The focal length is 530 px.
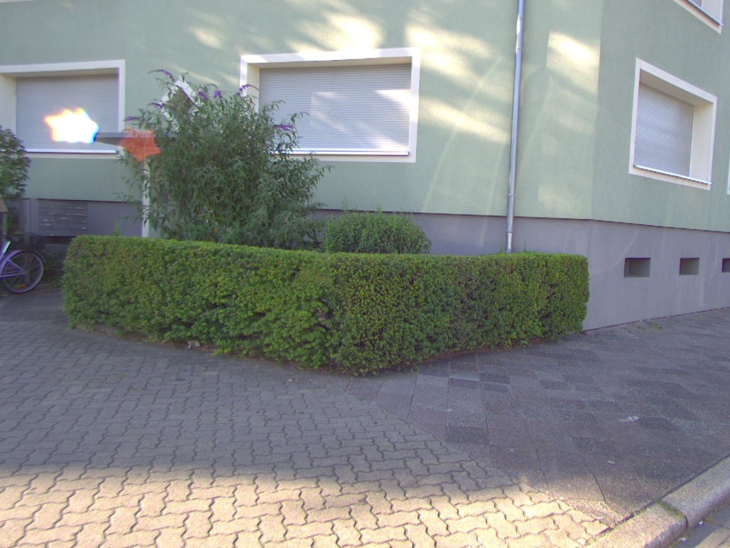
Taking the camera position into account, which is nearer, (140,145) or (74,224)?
(140,145)

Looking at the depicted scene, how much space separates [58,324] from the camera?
21.1ft

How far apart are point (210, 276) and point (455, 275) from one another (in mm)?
2459

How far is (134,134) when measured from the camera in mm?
6754

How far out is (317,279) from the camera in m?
4.85

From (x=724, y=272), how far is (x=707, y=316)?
1.91 m

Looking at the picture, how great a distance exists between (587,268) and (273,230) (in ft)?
13.9

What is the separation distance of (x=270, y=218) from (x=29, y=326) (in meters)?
2.89

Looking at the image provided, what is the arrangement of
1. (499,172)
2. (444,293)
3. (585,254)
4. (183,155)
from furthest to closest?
1. (499,172)
2. (585,254)
3. (183,155)
4. (444,293)

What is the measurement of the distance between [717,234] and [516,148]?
559 cm

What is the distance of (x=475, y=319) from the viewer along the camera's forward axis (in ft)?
19.0

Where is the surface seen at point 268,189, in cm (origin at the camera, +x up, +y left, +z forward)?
(105, 122, 688)

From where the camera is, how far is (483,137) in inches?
306

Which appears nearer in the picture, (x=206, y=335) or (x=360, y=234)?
(x=206, y=335)

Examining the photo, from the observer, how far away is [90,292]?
5.94 meters

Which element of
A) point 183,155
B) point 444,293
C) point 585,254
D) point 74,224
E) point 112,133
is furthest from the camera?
point 74,224

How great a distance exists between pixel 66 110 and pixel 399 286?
9119 mm

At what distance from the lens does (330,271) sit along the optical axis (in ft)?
16.0

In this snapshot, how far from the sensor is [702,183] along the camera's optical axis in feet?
30.7

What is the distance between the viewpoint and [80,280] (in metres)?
5.96

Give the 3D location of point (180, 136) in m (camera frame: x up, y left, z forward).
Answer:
(1.51, 2.08, 6.14)

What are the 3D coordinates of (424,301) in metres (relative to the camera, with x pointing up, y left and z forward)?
(-0.26, -0.59, 5.19)
